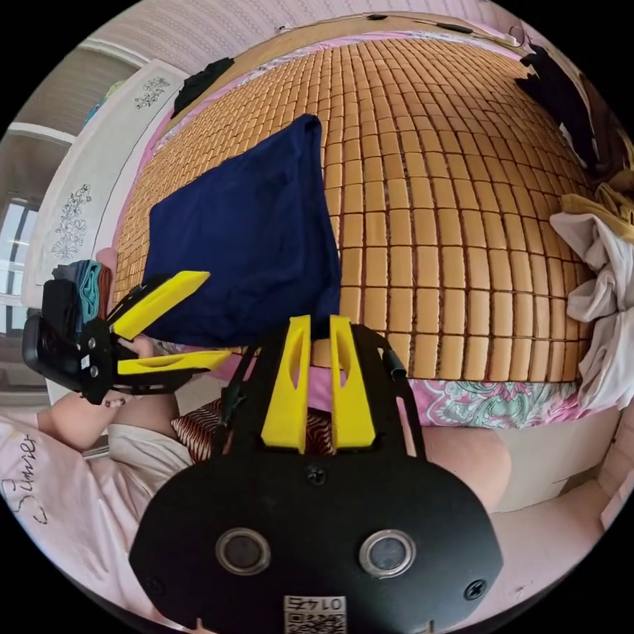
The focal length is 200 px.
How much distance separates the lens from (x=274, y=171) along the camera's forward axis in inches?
9.86

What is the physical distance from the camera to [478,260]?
164 mm

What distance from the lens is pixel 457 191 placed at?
0.172 meters

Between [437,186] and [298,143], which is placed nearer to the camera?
[437,186]

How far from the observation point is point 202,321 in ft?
0.984

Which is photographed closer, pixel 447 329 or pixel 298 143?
pixel 447 329

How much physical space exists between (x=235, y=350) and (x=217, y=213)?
243 mm

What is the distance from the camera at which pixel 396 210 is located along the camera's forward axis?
0.201 metres

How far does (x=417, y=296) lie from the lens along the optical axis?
19.0 centimetres

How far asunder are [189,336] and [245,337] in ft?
0.480

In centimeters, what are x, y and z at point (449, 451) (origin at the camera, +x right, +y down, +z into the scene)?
(15.1, 15.3, 16.8)

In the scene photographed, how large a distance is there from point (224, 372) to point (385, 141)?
16.51 inches

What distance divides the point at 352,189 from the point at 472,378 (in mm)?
260

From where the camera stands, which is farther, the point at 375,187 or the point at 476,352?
the point at 375,187

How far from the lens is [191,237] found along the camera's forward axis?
338 mm

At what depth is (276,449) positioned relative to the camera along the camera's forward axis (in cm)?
5.5

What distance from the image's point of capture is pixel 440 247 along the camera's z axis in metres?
0.182

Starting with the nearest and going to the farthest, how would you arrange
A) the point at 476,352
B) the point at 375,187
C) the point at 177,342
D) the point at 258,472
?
1. the point at 258,472
2. the point at 476,352
3. the point at 375,187
4. the point at 177,342

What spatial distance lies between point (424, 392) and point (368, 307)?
11.0cm

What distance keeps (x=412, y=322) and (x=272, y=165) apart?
0.296 m

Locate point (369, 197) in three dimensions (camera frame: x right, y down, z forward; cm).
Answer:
(6.4, -14.6, 21.5)

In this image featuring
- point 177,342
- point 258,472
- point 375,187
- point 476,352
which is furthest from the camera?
point 177,342

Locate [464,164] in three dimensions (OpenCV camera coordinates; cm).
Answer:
(18.4, -19.1, 16.6)
